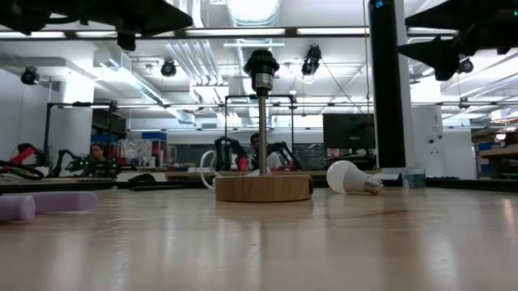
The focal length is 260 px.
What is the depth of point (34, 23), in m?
0.350
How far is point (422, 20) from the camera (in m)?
0.382
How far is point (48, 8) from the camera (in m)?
0.317
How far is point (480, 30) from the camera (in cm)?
37.0
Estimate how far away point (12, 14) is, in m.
0.296
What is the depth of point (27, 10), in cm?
33.7
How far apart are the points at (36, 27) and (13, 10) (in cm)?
8.8
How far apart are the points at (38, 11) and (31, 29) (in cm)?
2.6
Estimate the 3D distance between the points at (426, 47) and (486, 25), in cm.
8.3
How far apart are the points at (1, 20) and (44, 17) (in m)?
0.047
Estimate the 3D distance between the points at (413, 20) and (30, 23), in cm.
53.0
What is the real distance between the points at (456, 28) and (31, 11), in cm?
56.8
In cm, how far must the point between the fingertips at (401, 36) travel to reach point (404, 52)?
3.2
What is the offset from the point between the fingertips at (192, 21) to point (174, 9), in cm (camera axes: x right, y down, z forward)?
-1.9, -0.5, -2.6
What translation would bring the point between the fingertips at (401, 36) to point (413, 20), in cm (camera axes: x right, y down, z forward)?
-0.2, -0.9, -3.6
